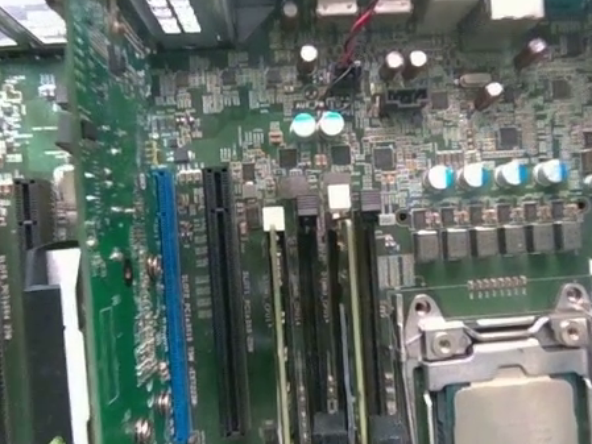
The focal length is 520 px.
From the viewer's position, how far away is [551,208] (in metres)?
0.184

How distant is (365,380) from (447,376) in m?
0.029

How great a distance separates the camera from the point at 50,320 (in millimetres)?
111

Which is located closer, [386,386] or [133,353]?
[133,353]

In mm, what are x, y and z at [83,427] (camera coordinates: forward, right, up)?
(111, -45, -43)

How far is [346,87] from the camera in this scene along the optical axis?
0.604 ft

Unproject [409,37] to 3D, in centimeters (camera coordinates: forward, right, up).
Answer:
(18.2, 4.0, 6.5)

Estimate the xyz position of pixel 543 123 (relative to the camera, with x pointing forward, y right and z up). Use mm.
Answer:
(185, 90, 36)

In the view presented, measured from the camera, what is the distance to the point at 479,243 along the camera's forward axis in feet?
0.583

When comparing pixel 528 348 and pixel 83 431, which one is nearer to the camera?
pixel 83 431

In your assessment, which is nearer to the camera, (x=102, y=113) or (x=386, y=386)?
(x=102, y=113)

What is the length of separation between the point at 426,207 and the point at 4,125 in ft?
0.483

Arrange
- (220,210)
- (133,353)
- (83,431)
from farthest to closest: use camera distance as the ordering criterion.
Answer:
(220,210), (133,353), (83,431)

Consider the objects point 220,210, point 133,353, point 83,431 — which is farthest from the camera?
point 220,210

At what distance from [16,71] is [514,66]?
174mm

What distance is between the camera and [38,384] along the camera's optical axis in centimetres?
11.1

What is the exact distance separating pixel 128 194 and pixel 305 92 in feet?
0.246

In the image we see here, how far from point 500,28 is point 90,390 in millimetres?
157

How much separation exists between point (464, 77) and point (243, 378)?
0.427ft

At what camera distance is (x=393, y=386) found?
0.180 meters

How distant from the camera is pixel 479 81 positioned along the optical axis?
0.599 feet

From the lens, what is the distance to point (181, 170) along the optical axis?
0.183 metres

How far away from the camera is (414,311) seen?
0.181 m
